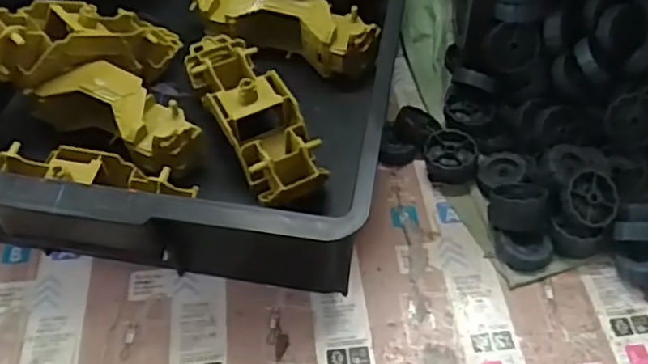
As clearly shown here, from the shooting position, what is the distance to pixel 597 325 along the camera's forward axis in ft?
1.368

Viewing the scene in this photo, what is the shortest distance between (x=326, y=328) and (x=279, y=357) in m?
0.037

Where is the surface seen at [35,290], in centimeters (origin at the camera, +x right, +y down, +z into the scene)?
(-20.3, 7.6, 43.9)

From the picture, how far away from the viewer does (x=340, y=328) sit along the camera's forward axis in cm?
42.0

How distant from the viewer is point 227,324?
0.420 metres

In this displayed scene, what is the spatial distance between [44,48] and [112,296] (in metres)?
0.194

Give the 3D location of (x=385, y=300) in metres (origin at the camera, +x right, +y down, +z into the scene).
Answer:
(0.042, 0.082, 0.433)

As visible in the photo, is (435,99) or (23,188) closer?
(23,188)

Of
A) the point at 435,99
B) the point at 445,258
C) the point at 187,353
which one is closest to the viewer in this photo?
the point at 187,353

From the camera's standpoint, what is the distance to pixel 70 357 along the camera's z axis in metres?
0.407

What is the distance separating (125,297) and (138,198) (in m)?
0.108

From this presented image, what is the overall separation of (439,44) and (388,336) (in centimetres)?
29.6

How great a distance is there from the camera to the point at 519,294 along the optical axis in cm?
43.1

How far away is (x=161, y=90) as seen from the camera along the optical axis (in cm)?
56.0

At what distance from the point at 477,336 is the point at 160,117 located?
0.277m

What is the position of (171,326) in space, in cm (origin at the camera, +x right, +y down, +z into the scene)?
(-10.2, 9.7, 42.0)

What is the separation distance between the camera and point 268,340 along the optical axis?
0.414 meters

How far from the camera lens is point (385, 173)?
0.500 meters

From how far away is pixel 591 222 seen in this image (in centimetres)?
42.4

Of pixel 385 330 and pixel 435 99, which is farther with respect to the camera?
pixel 435 99

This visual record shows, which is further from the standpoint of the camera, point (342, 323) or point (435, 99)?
point (435, 99)

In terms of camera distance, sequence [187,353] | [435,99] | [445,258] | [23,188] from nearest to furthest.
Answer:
[23,188] < [187,353] < [445,258] < [435,99]

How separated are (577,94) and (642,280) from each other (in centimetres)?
14.6
